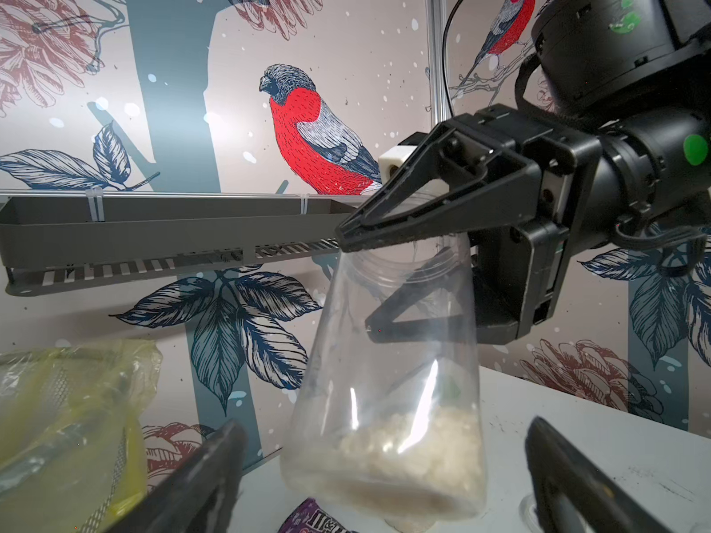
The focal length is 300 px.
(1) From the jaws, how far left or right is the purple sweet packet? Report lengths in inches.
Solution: left by 3.4
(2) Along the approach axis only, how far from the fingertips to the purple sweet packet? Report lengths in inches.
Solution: 5.5
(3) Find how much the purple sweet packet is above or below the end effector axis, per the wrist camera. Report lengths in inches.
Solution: down by 14.2
